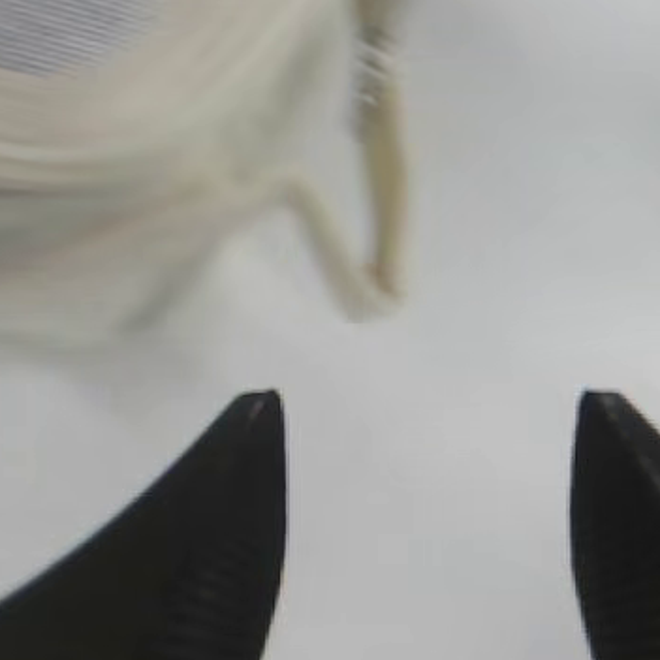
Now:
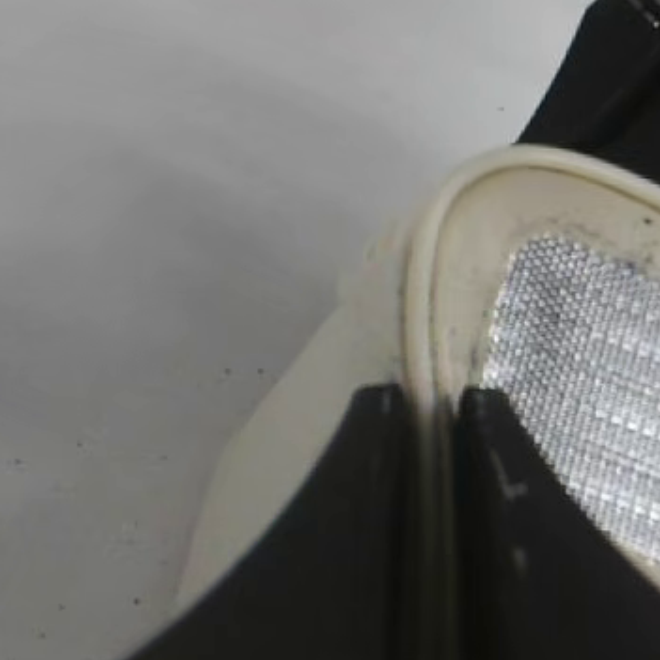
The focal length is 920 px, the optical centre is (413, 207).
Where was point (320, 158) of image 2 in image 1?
out of view
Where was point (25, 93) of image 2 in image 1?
out of view
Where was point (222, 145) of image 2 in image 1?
out of view
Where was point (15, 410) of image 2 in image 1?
out of view
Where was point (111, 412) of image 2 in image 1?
out of view
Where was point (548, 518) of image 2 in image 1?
on the gripper
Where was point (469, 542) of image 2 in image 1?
on the gripper
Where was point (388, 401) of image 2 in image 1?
on the gripper
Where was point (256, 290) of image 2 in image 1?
out of view
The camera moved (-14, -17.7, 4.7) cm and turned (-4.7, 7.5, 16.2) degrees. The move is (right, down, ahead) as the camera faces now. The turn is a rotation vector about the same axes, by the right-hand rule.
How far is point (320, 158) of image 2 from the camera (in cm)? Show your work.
In image 1: out of view, so can't triangulate
Estimated depth: about 26.1 cm
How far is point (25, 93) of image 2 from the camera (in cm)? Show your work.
In image 1: out of view, so can't triangulate
Estimated depth: about 24.0 cm
